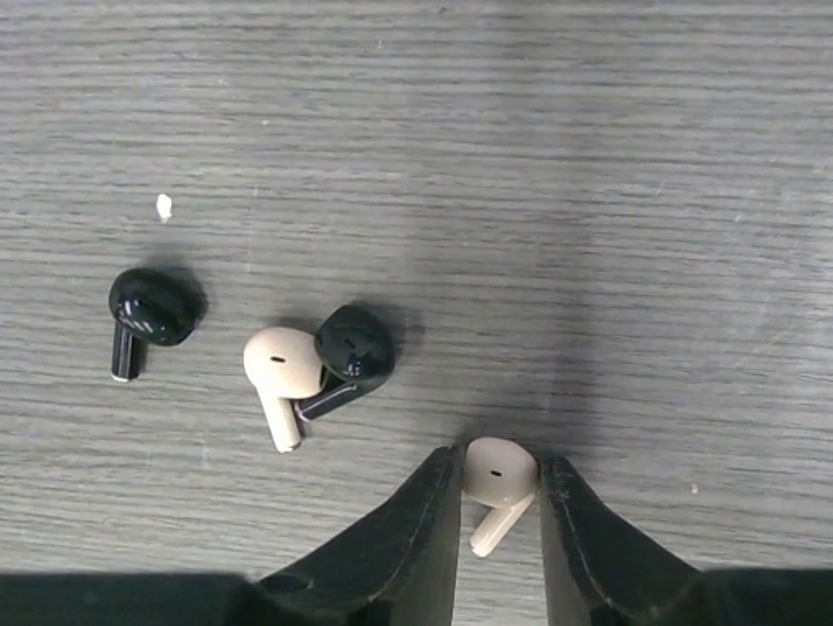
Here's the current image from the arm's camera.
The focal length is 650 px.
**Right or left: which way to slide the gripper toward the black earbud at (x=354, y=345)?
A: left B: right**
A

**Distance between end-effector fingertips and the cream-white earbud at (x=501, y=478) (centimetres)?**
0.4 cm

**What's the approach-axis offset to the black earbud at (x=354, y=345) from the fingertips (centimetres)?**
1.2 cm

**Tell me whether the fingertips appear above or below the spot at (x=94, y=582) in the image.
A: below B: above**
B

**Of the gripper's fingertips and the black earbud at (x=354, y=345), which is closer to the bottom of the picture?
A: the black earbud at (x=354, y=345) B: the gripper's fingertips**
B

